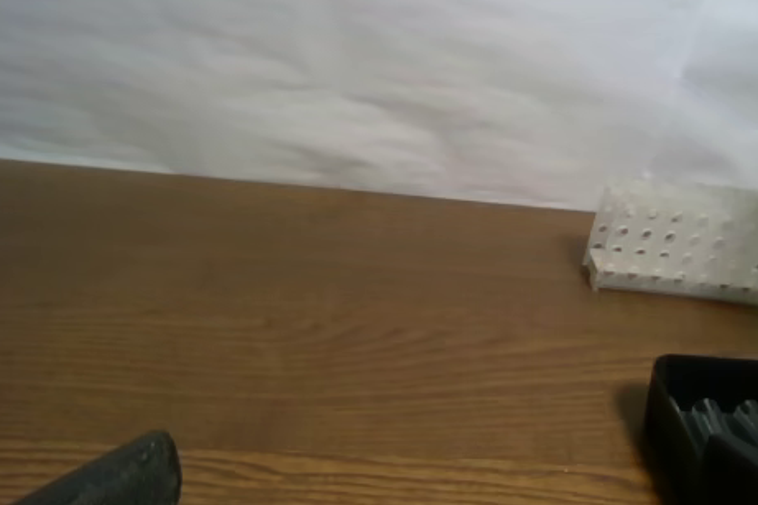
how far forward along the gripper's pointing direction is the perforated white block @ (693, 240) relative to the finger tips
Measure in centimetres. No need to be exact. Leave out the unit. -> 36
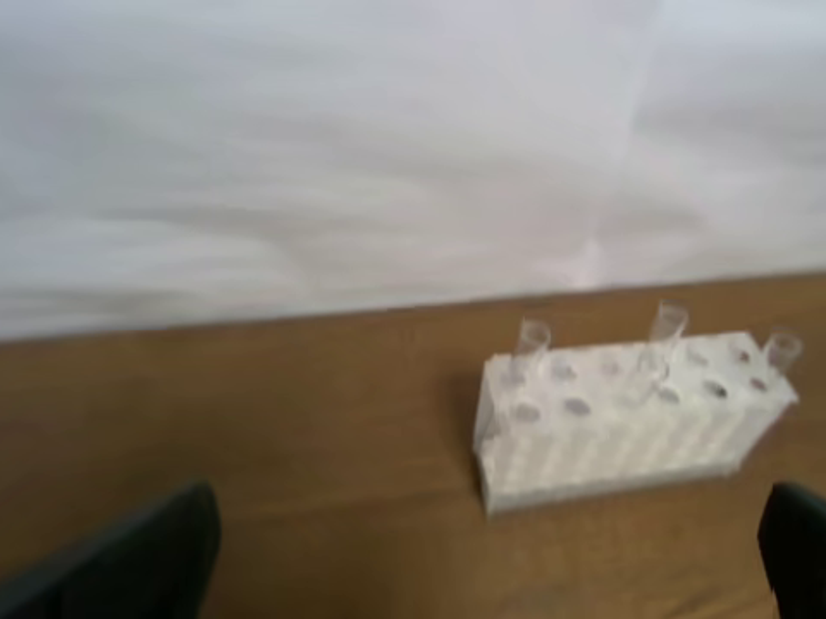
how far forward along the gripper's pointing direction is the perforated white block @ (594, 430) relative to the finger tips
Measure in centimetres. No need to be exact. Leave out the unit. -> 18
